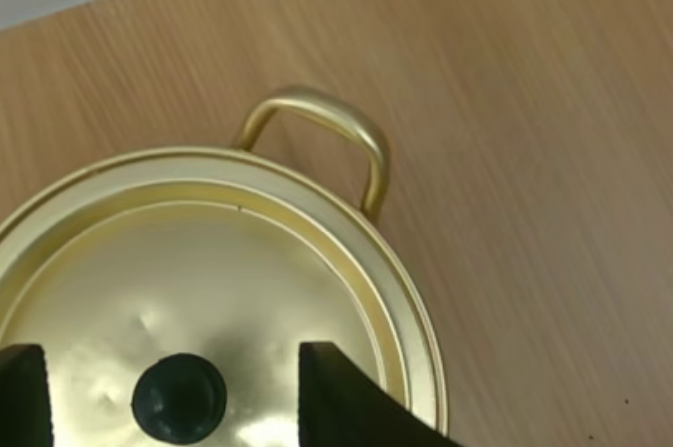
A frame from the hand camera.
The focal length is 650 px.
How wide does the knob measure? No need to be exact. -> 3 cm
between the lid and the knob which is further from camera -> the lid
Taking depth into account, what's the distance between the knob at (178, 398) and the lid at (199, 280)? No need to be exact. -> 4 cm
